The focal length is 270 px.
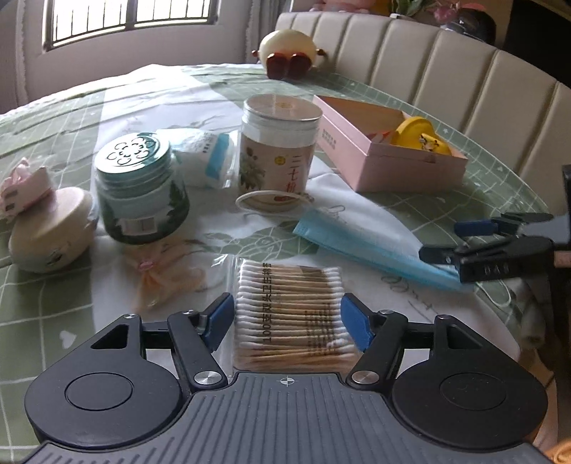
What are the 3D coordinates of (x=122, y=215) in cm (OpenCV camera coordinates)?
(-12.7, -1.7, 17.8)

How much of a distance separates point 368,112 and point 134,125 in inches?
17.16

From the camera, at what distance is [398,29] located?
2.016ft

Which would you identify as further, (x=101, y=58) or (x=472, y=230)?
(x=101, y=58)

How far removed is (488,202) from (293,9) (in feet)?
4.644

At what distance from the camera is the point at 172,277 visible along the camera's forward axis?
0.609 ft

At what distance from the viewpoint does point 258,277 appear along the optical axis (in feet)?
0.462

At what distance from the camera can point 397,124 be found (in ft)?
1.557

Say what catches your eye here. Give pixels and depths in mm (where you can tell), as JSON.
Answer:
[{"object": "cream round case", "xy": [50, 228]}, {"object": "peach bow", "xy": [161, 275], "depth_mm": 185}, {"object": "clear-lidded jar", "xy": [278, 143]}, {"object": "green-lidded jar", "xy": [139, 193], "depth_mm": 175}]

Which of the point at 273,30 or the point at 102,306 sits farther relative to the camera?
the point at 273,30

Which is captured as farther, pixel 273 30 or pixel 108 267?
pixel 273 30

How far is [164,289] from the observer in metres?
0.176

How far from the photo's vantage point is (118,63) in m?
1.367

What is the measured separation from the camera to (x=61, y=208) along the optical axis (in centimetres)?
16.5

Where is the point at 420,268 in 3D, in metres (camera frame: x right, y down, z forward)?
(0.115, 0.027, 0.210)

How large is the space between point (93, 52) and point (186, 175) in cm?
204.2

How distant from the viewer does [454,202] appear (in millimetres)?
339

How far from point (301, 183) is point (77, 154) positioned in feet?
1.162
